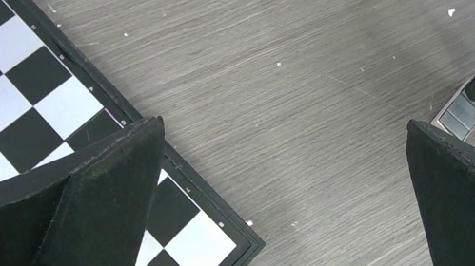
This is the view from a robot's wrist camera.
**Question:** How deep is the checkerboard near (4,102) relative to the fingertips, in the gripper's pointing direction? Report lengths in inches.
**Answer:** 3.8 inches.

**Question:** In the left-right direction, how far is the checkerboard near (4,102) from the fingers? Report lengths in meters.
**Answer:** Left by 0.210 meters.

